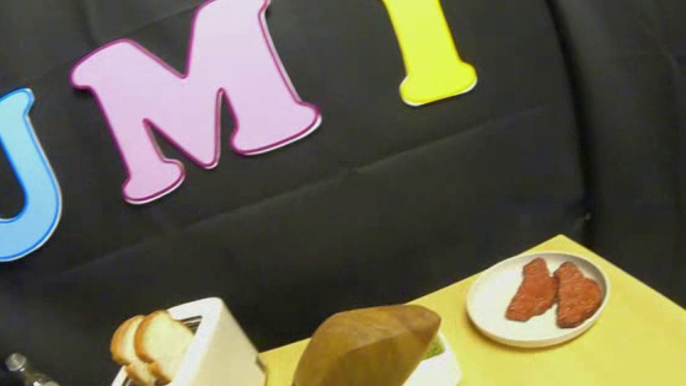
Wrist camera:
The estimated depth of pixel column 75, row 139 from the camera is 21.6 inches.
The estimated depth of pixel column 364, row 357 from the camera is 3.1 inches.
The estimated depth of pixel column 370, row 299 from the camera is 29.4 inches.
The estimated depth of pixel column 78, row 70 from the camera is 20.5 inches.
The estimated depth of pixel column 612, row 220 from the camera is 32.4 inches.
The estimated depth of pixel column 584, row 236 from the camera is 36.0 inches.
